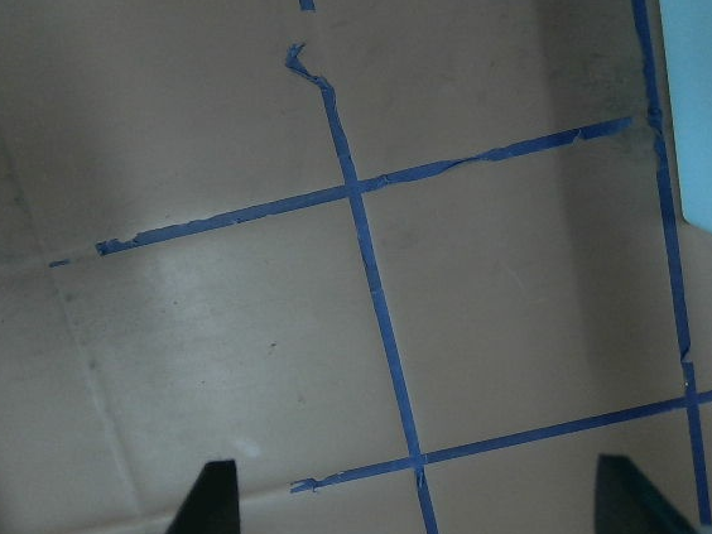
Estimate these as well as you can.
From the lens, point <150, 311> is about four hundred eighty-three millimetres away.
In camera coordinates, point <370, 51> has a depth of four hundred thirty-three millimetres.
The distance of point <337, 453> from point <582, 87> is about three hundred sixty millimetres.
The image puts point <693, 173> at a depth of four hundred twenty millimetres.
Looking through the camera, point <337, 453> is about five hundred nine millimetres away.
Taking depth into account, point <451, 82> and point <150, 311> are three hundred millimetres apart.
